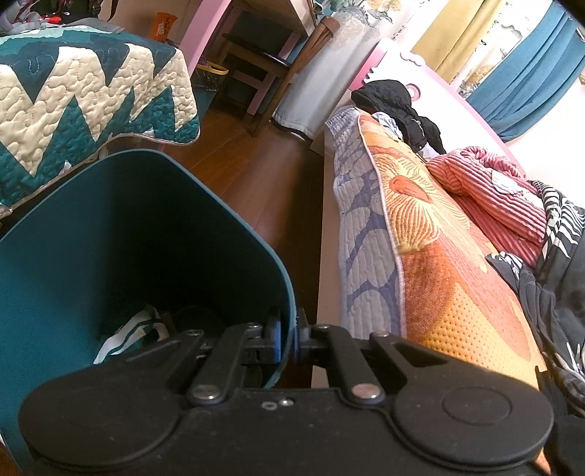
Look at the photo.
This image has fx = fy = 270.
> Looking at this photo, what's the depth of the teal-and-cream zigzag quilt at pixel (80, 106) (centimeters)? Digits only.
25.3
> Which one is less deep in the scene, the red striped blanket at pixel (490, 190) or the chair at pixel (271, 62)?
red striped blanket
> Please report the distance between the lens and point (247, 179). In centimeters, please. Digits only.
97.4
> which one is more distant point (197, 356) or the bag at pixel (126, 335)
bag at pixel (126, 335)
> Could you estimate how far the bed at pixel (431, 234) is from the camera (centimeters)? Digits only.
27.0
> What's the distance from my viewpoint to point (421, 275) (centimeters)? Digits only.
23.1
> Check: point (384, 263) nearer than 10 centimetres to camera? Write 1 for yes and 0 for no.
0
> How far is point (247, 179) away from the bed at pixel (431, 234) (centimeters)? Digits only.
80.4
